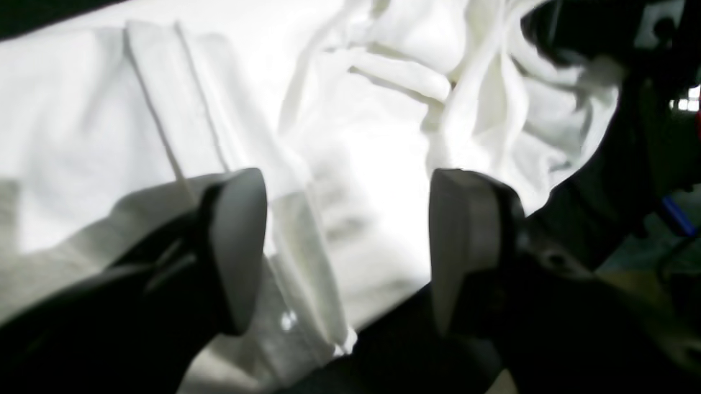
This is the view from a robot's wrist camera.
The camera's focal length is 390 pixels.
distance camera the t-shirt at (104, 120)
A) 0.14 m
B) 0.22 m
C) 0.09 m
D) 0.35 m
A
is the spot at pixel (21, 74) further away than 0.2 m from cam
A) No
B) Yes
A
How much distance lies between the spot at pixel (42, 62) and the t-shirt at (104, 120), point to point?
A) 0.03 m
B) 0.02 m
A
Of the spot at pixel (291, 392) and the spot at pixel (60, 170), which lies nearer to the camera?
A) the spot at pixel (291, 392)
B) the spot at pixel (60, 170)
B
